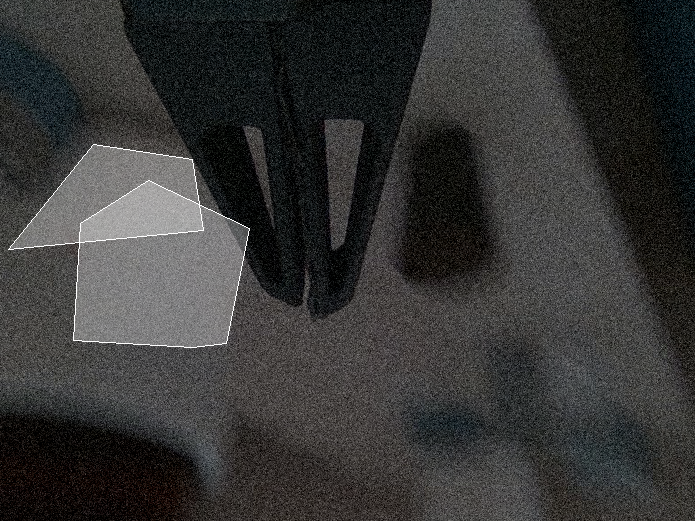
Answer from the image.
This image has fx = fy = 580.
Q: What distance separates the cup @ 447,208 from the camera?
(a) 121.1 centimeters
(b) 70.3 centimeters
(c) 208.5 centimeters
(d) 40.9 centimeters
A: d
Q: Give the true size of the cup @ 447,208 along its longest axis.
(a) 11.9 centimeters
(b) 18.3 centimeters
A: a
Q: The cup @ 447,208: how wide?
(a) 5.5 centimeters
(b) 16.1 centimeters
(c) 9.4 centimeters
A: a
